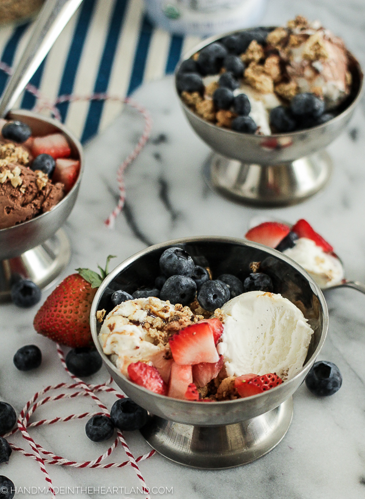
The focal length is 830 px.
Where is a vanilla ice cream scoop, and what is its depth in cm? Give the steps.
Location: (263, 335)
Edges: (223, 321), (307, 351)
Size in pixels = √((307 − 223)² + (351 − 321)²) = 89 px
Actual size ≈ 3.5 cm
Distance from the camera = focal length × actual size ÷ size in pixels = 830 × 3.5 ÷ 89 = 32.6 cm
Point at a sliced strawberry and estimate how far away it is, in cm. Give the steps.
Location: (194, 344)
Edges: (171, 349), (213, 341)
Size in pixels = √((213 − 171)² + (349 − 341)²) = 43 px
Actual size ≈ 1.6 cm
Distance from the camera = focal length × actual size ÷ size in pixels = 830 × 1.6 ÷ 43 = 30.9 cm
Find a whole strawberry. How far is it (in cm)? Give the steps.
Location: (70, 308)
Edges: (53, 340), (109, 256)
Size in pixels = √((109 − 53)² + (340 − 256)²) = 101 px
Actual size ≈ 4.4 cm
Distance from the camera = focal length × actual size ÷ size in pixels = 830 × 4.4 ÷ 101 = 36.2 cm
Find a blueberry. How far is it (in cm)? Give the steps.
Location: (128, 415)
Edges: (111, 408), (146, 422)
Size in pixels = √((146 − 111)² + (422 − 408)²) = 38 px
Actual size ≈ 1.5 cm
Distance from the camera = focal length × actual size ÷ size in pixels = 830 × 1.5 ÷ 38 = 32.8 cm
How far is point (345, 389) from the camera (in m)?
0.352
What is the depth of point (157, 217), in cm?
44.1
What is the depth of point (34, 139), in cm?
40.9
